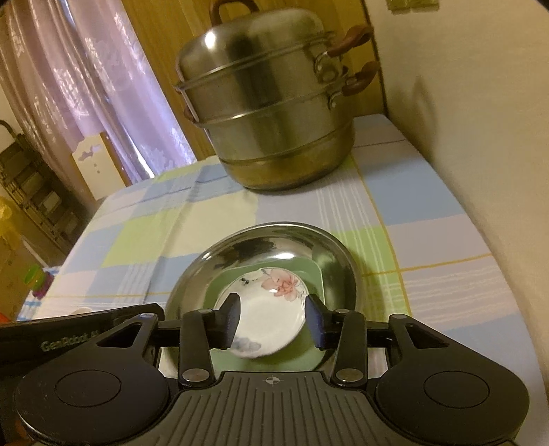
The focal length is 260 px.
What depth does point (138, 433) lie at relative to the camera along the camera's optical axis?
1.29 inches

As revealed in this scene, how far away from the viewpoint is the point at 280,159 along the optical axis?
1.255 feet

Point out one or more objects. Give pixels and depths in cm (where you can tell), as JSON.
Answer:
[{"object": "steel basin", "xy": [269, 236], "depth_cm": 31.4}, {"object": "green square plate", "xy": [310, 348]}, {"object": "floral saucer", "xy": [269, 320], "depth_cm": 25.8}]

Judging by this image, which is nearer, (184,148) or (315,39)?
(315,39)

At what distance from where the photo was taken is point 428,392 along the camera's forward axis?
44 millimetres

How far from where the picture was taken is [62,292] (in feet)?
1.44

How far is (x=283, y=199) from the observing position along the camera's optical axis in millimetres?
423

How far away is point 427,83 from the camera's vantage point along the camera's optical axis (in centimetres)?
30.9

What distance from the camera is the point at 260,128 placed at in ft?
1.16

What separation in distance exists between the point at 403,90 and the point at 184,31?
49.1 cm

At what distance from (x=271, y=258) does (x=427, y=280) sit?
0.18 m

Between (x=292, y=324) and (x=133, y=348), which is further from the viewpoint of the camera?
(x=292, y=324)

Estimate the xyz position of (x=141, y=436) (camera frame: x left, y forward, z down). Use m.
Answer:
(0.025, 0.032, 0.040)

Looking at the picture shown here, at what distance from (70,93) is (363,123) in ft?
6.25

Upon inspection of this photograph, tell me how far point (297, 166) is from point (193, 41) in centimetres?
25.4

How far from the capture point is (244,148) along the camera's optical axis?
0.38 m

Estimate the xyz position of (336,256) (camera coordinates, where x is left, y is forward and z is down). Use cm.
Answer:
(-6.3, 25.9, 3.3)

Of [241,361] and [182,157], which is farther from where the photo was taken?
[182,157]
